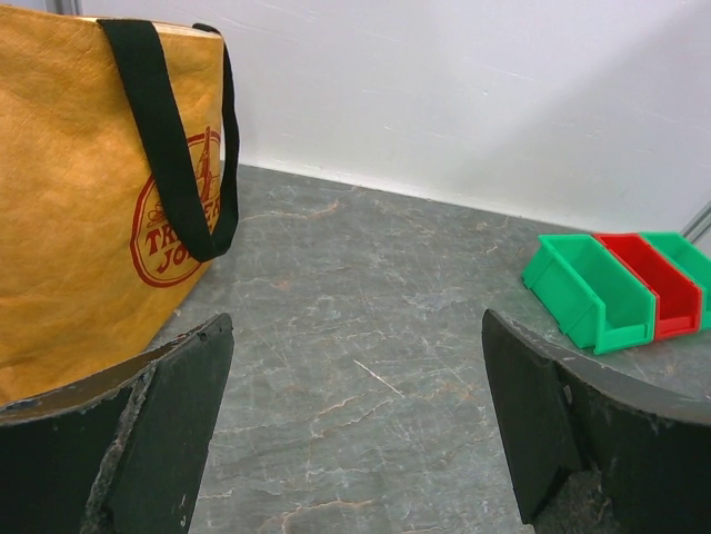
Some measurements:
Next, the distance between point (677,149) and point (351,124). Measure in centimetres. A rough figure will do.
They're about 62 cm apart.
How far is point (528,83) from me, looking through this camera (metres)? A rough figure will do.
The depth is 0.71 m.
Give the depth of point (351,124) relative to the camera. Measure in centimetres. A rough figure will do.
Estimated at 72 cm.
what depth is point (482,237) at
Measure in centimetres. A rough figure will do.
Roughly 75 cm from the viewpoint.
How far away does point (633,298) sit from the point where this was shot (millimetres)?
It's about 634 mm away.
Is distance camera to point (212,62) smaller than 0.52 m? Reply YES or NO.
YES
